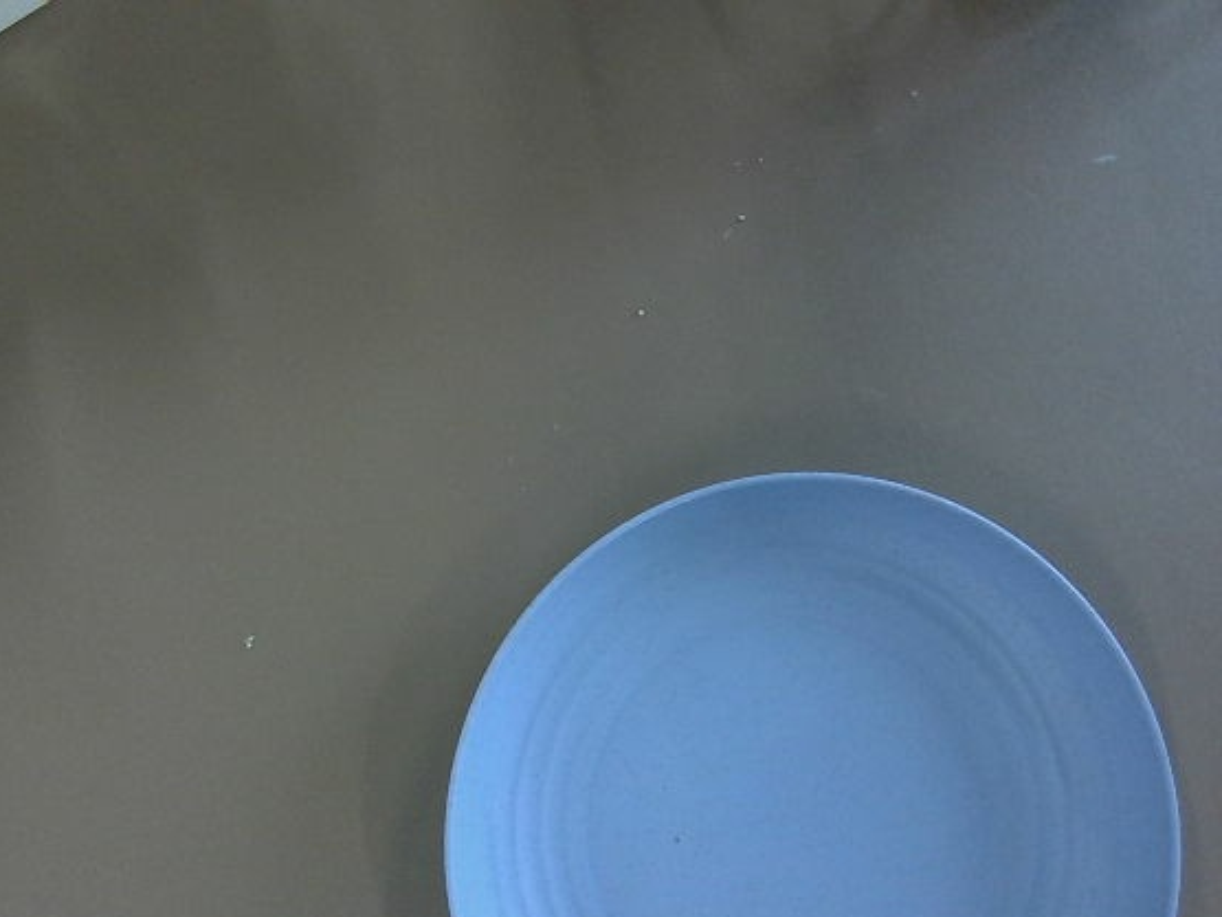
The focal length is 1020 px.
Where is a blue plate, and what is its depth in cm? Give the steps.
Position in the image: (814, 786)
Edge pixels: (456, 765), (1168, 765)
Size in the image = 1168 - 456 = 712 px
Physical size ≈ 22.4 cm
Distance from the camera = focal length · physical size / size in the image = 1020 · 22.4 / 712 = 32.1 cm
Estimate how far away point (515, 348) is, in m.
0.348
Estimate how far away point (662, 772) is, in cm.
33.4
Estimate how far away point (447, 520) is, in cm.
34.2
